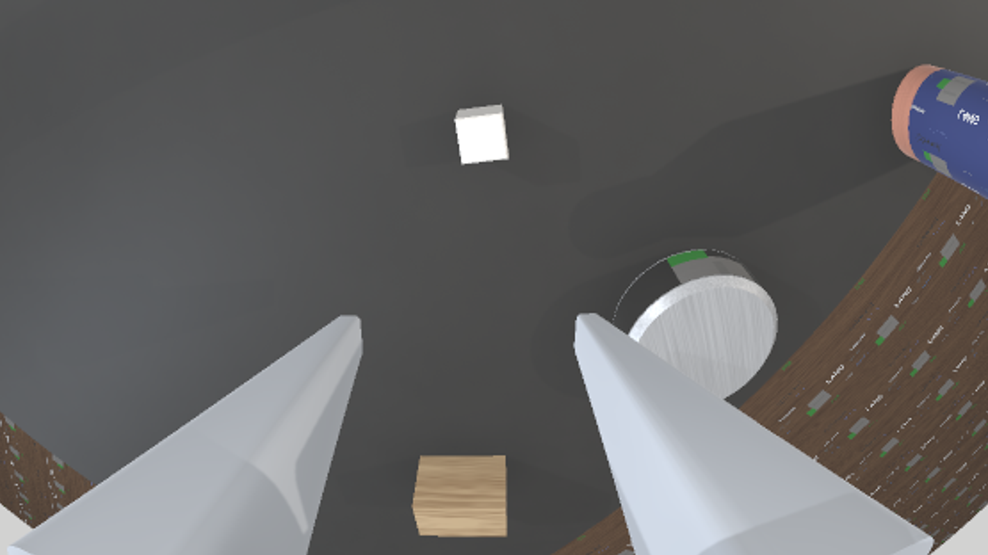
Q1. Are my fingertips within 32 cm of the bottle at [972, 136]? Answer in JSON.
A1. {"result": true}

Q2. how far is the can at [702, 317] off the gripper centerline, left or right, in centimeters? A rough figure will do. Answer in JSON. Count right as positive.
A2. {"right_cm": 11}

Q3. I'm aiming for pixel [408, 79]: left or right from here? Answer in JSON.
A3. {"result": "left"}

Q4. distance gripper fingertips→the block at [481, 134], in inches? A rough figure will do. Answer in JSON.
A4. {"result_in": 4}

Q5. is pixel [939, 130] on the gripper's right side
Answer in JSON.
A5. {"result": true}

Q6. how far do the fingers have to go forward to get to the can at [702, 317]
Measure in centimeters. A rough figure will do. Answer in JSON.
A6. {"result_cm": 6}

